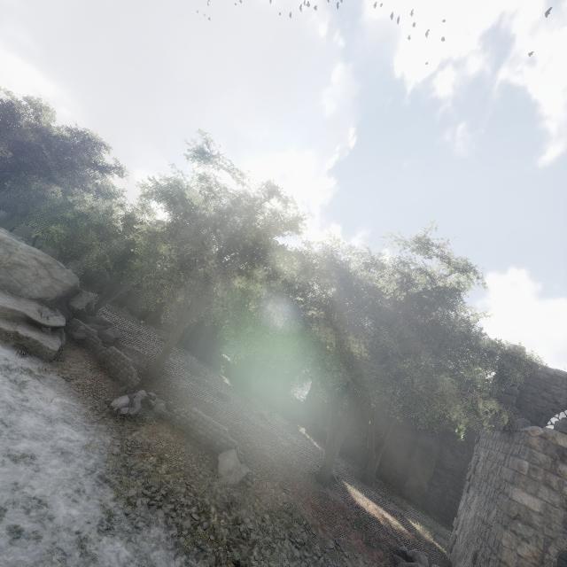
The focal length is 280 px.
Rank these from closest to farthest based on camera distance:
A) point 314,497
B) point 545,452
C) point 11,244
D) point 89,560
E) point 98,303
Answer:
point 89,560 → point 545,452 → point 314,497 → point 11,244 → point 98,303

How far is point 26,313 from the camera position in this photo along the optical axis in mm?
12859

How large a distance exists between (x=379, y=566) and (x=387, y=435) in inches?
369

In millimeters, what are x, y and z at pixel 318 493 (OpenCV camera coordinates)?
(1429, 8593, 11578)

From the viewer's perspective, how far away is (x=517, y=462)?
902 cm

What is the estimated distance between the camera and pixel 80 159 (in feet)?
80.4

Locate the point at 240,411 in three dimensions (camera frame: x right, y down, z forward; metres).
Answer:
(-2.56, 7.63, 16.89)

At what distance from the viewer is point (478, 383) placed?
35.1ft

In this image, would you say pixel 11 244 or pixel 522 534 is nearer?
pixel 522 534

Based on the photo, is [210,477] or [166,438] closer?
[210,477]

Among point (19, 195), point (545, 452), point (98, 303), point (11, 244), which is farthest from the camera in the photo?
point (19, 195)

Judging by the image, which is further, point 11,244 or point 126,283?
point 126,283

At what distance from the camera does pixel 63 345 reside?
13.7 meters

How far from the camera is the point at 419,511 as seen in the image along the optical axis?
59.0 feet

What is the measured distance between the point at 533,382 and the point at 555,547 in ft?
26.4

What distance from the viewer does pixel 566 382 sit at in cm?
1357

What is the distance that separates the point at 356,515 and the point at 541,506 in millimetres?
6153

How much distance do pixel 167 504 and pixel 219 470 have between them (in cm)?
227

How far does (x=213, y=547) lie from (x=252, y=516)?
5.93ft

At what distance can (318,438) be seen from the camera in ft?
75.0

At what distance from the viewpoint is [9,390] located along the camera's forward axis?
9.63 m

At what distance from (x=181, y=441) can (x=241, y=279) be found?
267 inches

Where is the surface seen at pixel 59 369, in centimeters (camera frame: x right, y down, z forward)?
(-936, 361, 1186)
